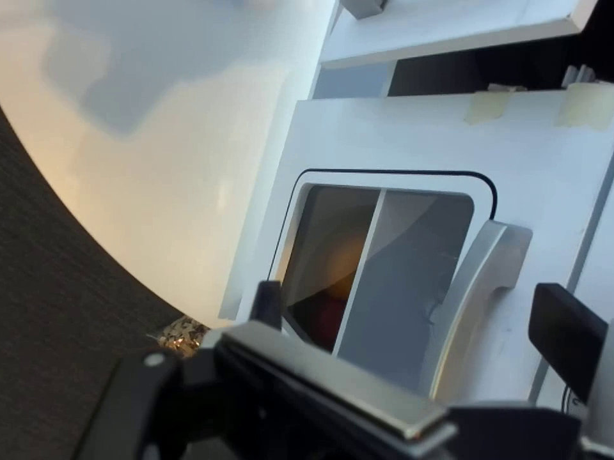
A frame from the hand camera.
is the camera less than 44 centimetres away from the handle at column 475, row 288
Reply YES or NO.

YES.

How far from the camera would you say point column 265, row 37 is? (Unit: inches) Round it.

Close to 18 inches.

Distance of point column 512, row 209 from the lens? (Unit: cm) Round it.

The camera is 22 centimetres from point column 512, row 209.

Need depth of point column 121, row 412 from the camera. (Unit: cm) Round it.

The camera is 9 centimetres from point column 121, row 412.

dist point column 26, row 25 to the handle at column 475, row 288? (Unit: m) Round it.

Close to 0.39 metres.

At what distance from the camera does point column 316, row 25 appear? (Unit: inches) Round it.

The camera is 19 inches from point column 316, row 25.

